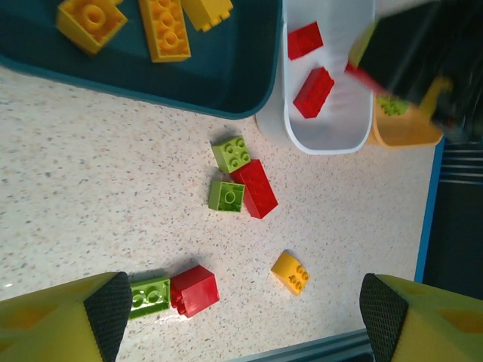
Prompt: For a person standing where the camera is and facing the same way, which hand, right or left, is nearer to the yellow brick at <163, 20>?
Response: Left

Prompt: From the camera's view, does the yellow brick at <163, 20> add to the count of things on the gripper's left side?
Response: Yes

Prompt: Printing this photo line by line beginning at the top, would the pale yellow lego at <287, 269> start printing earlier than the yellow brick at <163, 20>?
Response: No

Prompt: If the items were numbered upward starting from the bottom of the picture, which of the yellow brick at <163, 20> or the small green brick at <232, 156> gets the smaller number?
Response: The small green brick

